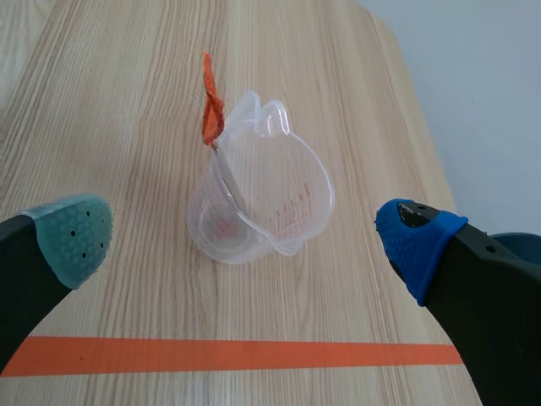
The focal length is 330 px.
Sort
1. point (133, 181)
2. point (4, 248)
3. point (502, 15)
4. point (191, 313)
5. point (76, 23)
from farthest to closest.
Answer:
1. point (502, 15)
2. point (76, 23)
3. point (133, 181)
4. point (191, 313)
5. point (4, 248)

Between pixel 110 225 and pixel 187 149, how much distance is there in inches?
8.02

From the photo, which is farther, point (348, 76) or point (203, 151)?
point (348, 76)

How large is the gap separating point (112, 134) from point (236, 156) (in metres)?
0.104

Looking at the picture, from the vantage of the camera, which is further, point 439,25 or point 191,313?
point 439,25

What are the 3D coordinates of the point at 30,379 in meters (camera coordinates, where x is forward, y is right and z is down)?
(0.181, -0.136, 0.099)

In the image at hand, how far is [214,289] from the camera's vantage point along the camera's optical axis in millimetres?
259

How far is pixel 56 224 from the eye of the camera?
0.286 feet

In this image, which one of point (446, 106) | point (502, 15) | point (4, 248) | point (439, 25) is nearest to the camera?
point (4, 248)

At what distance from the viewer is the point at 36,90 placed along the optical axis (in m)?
0.253

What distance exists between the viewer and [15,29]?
0.265 meters

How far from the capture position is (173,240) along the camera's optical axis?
258 mm

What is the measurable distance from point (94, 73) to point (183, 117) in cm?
8.2

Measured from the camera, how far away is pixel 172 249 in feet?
0.837

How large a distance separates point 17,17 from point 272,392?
364mm

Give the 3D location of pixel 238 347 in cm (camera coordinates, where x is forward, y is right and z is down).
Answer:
(24.8, -2.8, 11.0)

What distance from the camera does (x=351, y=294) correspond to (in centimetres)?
33.0

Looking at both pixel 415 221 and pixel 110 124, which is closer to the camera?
pixel 415 221

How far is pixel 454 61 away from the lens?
33.87 inches

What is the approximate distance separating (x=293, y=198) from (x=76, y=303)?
0.171 meters

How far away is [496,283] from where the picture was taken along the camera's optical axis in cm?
6.9

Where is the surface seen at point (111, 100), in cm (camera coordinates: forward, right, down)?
(28.3, -14.2, -8.7)

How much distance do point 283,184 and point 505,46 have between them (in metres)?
0.823
